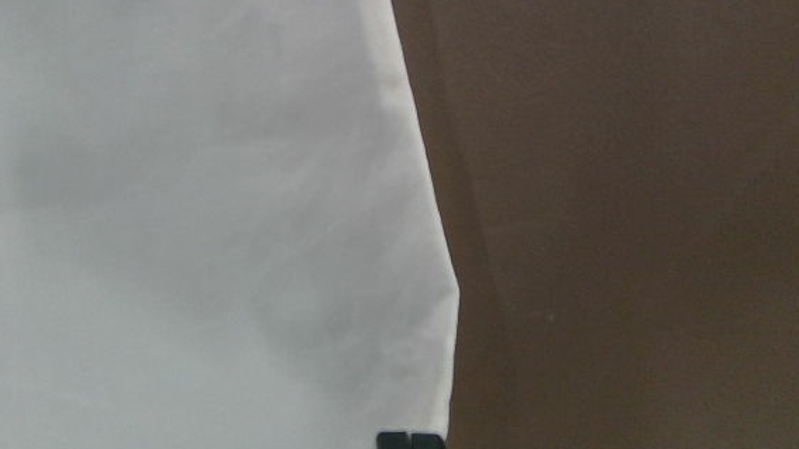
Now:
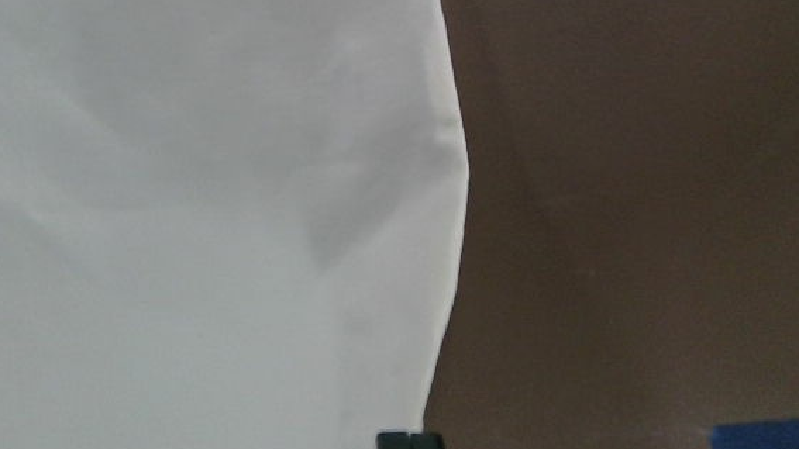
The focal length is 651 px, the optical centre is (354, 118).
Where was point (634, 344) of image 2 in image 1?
[605, 406]
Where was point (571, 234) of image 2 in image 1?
[526, 272]
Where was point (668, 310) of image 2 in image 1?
[645, 363]
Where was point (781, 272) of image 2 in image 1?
[778, 313]
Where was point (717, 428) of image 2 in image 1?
out of view
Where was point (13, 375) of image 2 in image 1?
out of view
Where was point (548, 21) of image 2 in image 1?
[494, 10]
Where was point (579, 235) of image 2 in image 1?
[536, 274]
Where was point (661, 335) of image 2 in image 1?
[637, 394]
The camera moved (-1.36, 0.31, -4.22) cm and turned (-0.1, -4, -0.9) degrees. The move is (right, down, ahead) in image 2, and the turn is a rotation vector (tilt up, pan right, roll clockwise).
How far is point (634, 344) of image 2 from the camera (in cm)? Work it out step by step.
Same point in image 1: (605, 406)
Lens distortion: small
Without the rotation = (605, 406) rotated by (0.1, 4, 0.9) degrees = (654, 418)
Parallax in y = 418 − 344 = 74 px
Pixels from centre = 418 − 118 = 300 px
Depth = (focal length × move down − pixels from centre × move ahead) / parallax = (651 × 0.31 − 300 × (-4.22)) / 74 = (201.81 − (-1266)) / 74 = 1467.81 / 74 = 19.8 cm
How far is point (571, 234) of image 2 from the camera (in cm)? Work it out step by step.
Same point in image 1: (526, 272)
Lens distortion: small
Without the rotation = (526, 272) rotated by (0.1, 4, 0.9) degrees = (573, 277)
Parallax in y = 277 − 234 = 43 px
Pixels from centre = 277 − 118 = 159 px
Depth = (focal length × move down − pixels from centre × move ahead) / parallax = (651 × 0.31 − 159 × (-4.22)) / 43 = (201.81 − (-670.98)) / 43 = 872.79 / 43 = 20.3 cm
